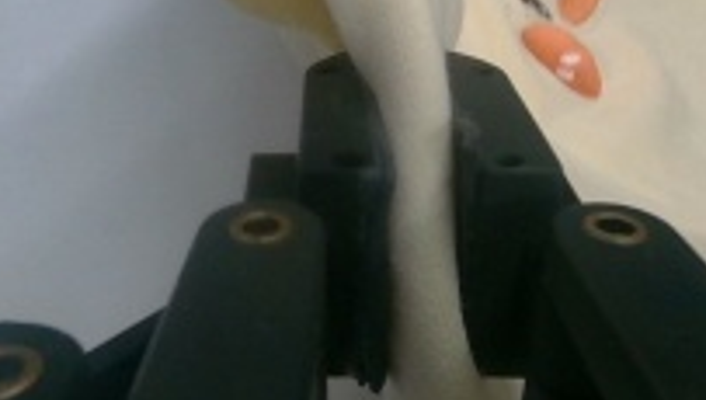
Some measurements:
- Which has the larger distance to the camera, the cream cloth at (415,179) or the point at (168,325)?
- The cream cloth at (415,179) is the farther one.
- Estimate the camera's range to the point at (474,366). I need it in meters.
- Somewhere near 0.096 m.
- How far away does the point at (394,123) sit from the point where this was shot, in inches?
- Estimated at 3.9 in.
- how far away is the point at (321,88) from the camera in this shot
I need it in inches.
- I'd estimate 4.2 in.
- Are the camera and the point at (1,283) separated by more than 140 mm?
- Yes
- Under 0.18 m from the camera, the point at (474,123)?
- Yes
